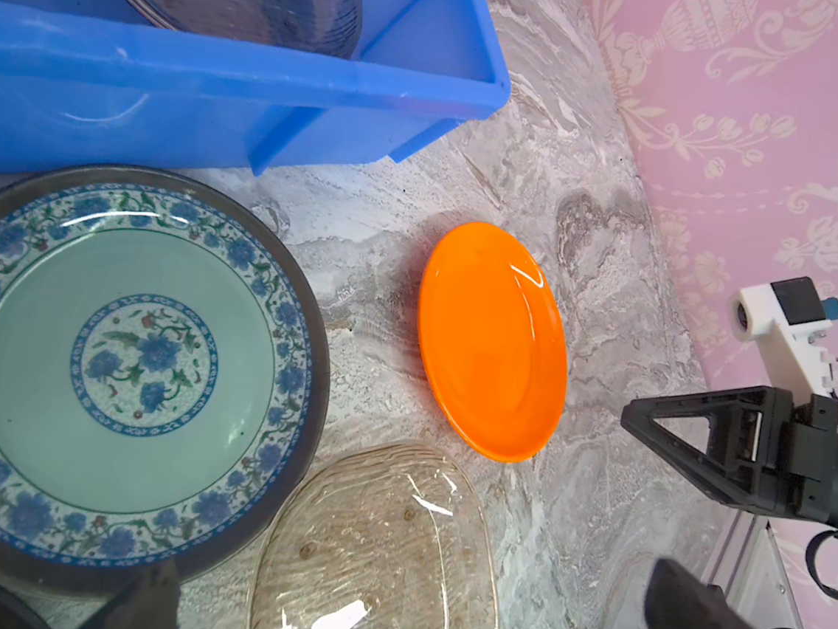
how far up or down should you move the gripper, in its own frame, to line up on the blue plastic bin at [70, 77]? Answer: 8.0 centimeters up.
Depth to the teal plate at [100, 378], please. Answer: 18.9 centimeters.
Say whether the orange plate at [488, 317] is less than 12 centimeters from the pincer tips. Return a boolean. Answer: False
What is the depth gap between the gripper fingertips and the blue plastic bin, along the approach direction only? Answer: 7.1 centimeters.
Before grasping the teal plate at [100, 378], does the gripper need to go left? Return a boolean. Answer: True
Could you tell me how far to the left or right the blue plastic bin is from the fingers? Answer: 8.5 centimeters left.
